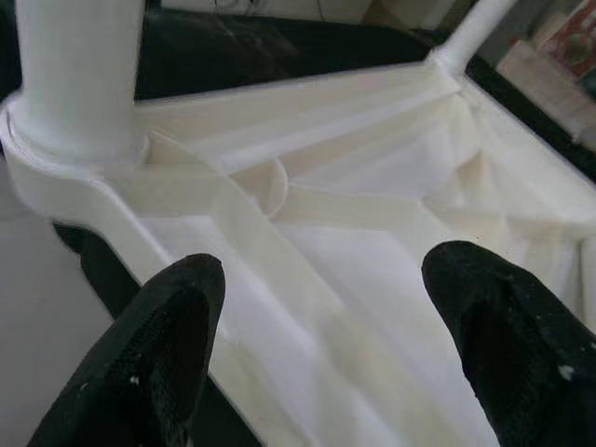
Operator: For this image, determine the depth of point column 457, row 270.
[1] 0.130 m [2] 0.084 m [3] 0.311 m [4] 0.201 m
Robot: 2
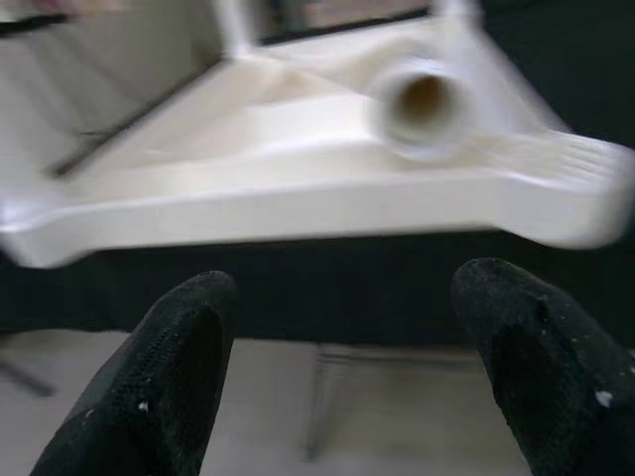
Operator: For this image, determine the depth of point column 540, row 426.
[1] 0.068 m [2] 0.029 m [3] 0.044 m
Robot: 1
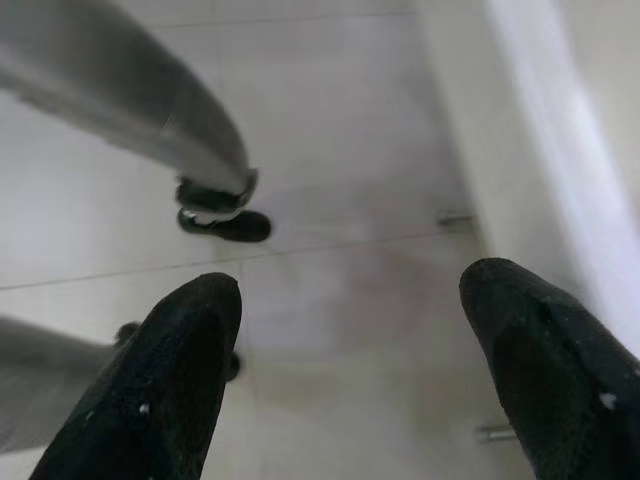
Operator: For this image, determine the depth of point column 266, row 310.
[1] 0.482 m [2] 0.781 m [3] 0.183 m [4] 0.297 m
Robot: 2
